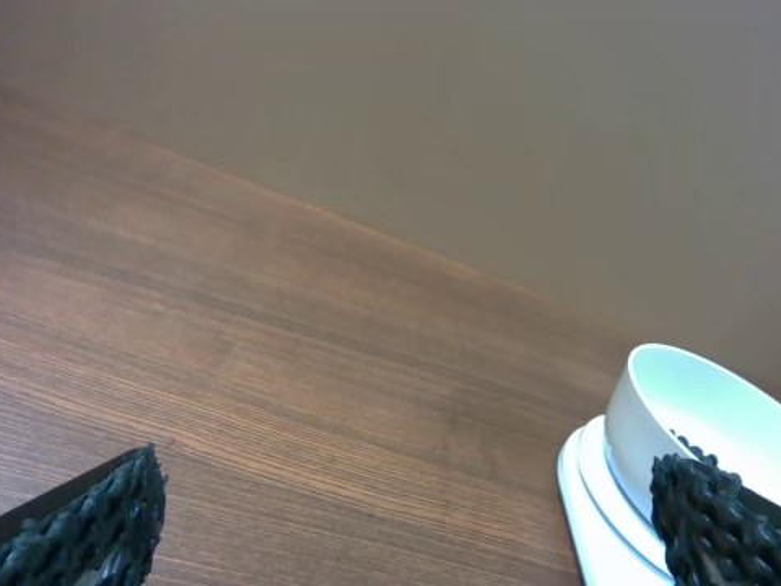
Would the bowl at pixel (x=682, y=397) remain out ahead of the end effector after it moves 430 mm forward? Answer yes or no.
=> no
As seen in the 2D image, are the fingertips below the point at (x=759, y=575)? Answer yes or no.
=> no
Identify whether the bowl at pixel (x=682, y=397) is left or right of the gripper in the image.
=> right
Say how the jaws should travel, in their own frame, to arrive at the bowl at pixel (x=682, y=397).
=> right 199 mm, down 174 mm, forward 255 mm
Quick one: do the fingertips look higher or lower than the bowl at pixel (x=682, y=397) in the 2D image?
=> lower
